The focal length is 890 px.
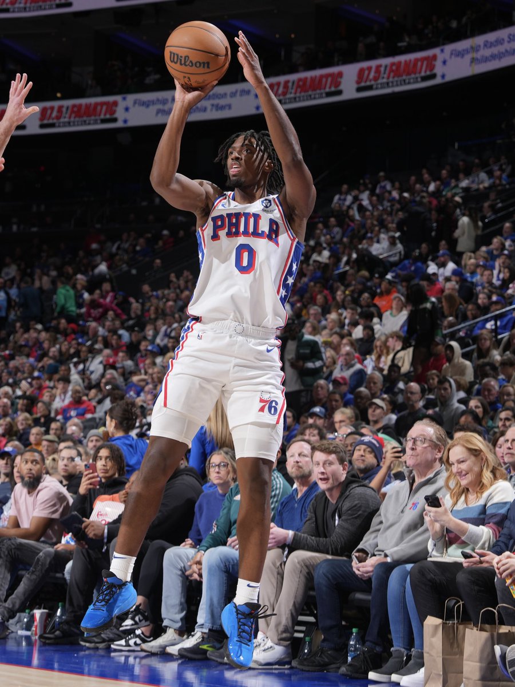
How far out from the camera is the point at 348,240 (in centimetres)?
1784

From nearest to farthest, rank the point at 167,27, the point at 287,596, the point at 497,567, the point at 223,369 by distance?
the point at 223,369
the point at 497,567
the point at 287,596
the point at 167,27

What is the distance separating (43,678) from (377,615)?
7.09 ft

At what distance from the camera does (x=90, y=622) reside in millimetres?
3377

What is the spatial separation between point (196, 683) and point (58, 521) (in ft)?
10.00

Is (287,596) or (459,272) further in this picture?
(459,272)

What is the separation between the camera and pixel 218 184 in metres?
27.1

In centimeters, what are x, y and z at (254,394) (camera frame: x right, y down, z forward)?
(-1, 21, 370)

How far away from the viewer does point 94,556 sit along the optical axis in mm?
7148

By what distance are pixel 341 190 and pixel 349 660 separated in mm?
17506

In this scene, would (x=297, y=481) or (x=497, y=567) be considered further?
(x=297, y=481)

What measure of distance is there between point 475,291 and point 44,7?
17344mm

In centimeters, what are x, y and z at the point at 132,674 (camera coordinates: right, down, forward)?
(-81, 215, 575)

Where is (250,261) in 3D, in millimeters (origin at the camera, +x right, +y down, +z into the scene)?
(-31, -348, 3777)

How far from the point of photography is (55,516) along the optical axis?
26.6 feet

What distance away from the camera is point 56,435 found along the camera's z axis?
36.6 feet

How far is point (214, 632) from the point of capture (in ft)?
21.4

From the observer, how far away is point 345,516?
21.3 ft

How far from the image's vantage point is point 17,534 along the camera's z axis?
317 inches

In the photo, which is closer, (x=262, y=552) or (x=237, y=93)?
(x=262, y=552)

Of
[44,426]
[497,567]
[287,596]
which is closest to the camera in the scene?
[497,567]

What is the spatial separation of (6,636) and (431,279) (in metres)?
8.26

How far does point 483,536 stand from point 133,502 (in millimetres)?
2726
